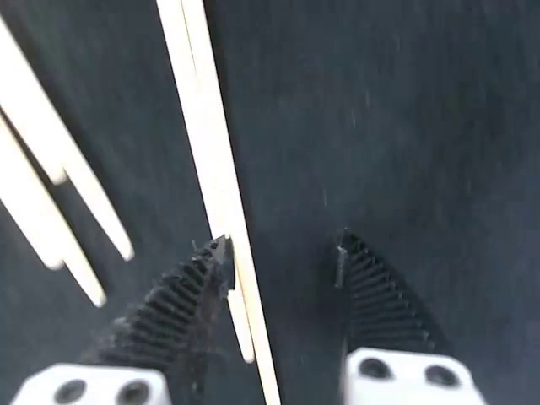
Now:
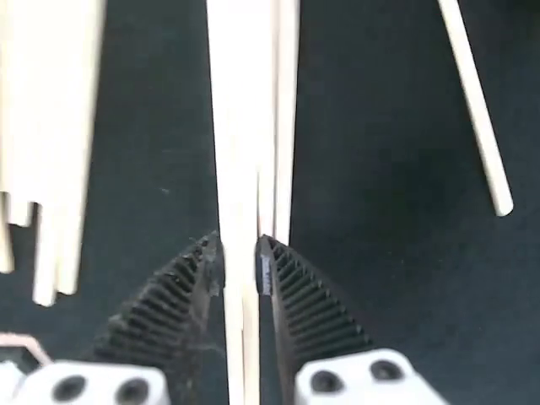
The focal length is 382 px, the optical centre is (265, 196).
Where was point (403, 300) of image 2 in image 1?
[320, 182]
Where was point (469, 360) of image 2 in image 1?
[469, 236]
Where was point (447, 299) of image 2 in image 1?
[391, 157]
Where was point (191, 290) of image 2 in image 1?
on the gripper
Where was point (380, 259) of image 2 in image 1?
[250, 132]
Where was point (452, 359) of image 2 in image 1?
[440, 242]
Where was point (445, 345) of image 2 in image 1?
[419, 226]
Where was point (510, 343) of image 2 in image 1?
[527, 191]
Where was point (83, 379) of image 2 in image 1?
on the gripper
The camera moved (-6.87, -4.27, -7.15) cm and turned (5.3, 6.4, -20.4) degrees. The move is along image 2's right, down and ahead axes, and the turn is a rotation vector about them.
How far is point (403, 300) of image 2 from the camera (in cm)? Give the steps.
In image 1: (320, 182)
Lens distortion: small
Without the rotation = (320, 182) rotated by (-5.3, -6.4, 20.4) degrees = (273, 229)
Shift in x = 273 - 403 = -130 px
Pixels from centre = 273 - 265 = 8 px
Depth = (focal length * move right - pixels from centre * move ahead) / shift = (382 * (-6.87) - 8 * (-7.15)) / (-130) = (-2624.34 - (-57.2)) / (-130) = -2567.14 / (-130) = 19.7 cm
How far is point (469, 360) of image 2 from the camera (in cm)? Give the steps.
In image 1: (469, 236)
Lens distortion: small
Without the rotation = (469, 236) rotated by (-5.3, -6.4, 20.4) degrees = (390, 329)
Shift in x = 390 - 469 = -79 px
Pixels from centre = 390 - 265 = 125 px
Depth = (focal length * move right - pixels from centre * move ahead) / shift = (382 * (-6.87) - 125 * (-7.15)) / (-79) = (-2624.34 - (-893.75)) / (-79) = -1730.59 / (-79) = 21.9 cm
